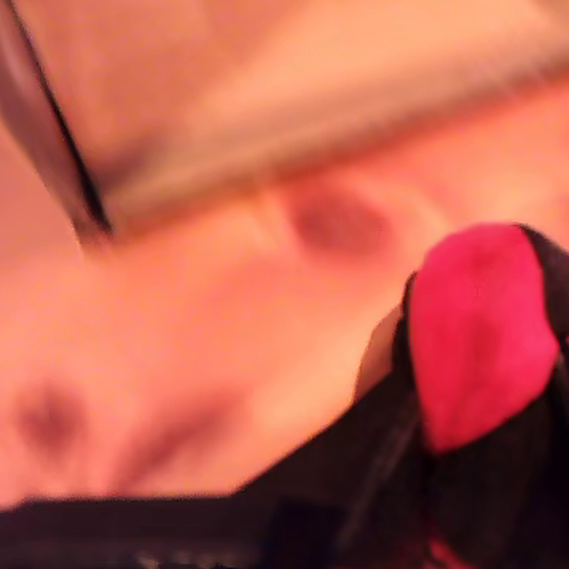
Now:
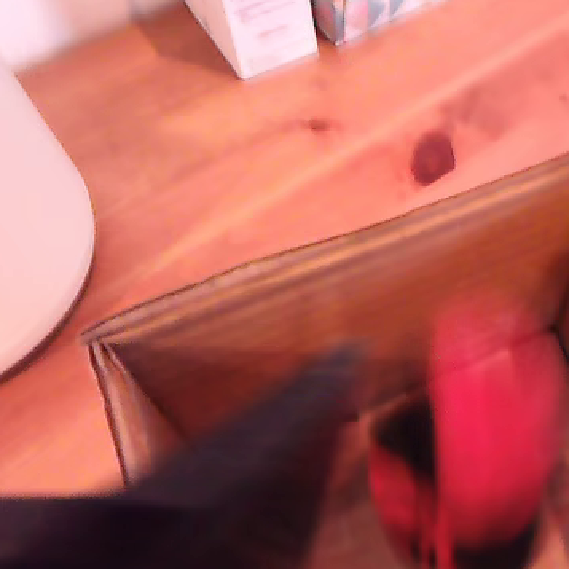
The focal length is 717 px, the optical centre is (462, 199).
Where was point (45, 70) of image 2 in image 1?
out of view
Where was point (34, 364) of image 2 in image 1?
out of view
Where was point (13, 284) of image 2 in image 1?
out of view
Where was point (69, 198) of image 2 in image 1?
out of view
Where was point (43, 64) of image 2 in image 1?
out of view
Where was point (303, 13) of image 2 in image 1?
out of view
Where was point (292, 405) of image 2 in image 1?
on the gripper
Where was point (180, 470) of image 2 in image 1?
on the gripper
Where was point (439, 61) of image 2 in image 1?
out of view
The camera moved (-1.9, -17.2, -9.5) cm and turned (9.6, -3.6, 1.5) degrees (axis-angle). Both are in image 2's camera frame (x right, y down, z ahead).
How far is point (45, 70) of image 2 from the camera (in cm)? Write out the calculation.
In image 1: out of view, so can't triangulate
Depth by eye ~ 45.3 cm
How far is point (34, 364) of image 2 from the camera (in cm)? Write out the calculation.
In image 1: out of view, so can't triangulate
Depth by eye ~ 33.7 cm
